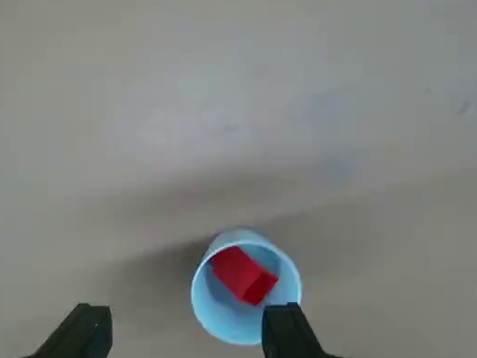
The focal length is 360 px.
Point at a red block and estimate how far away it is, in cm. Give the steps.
Location: (242, 275)
Opposite edges: (229, 289), (252, 259)
Size in the image = sqrt((252 - 229)^2 + (289 - 259)^2) = 38 px
Actual size ≈ 3.0 cm
Depth = focal length * actual size / size in the image = 360 * 3.0 / 38 = 28.4 cm
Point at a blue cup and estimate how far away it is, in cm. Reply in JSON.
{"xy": [234, 321], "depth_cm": 27.4}
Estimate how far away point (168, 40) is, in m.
0.30
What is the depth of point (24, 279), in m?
0.33
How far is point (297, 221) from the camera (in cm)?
32.3
